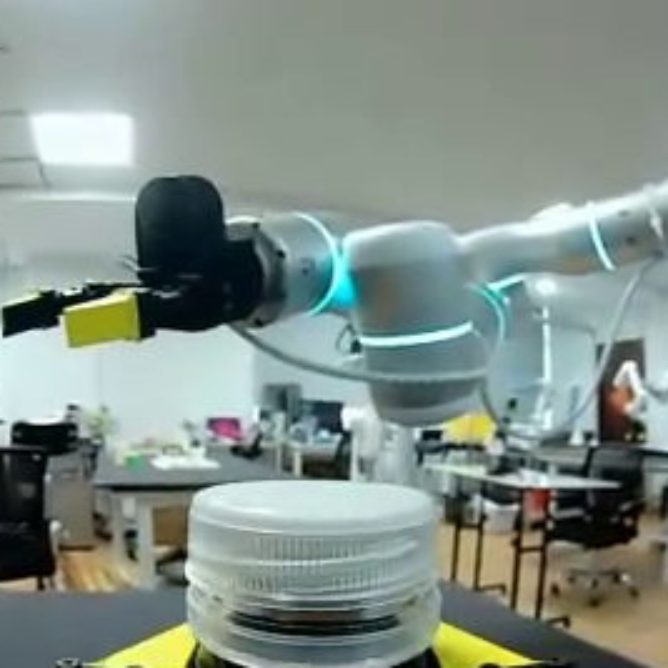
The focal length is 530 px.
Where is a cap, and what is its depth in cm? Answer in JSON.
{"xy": [311, 574], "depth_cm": 8.9}
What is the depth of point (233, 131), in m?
2.368
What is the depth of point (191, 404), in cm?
392.0
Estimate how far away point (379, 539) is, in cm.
9.1
